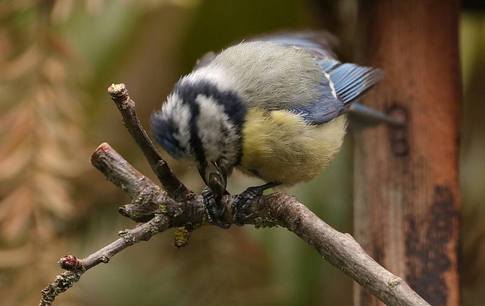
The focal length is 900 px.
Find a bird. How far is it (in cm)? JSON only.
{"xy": [261, 114], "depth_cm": 31.0}
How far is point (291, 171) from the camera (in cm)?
31.6
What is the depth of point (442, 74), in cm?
35.1
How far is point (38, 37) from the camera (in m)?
0.35
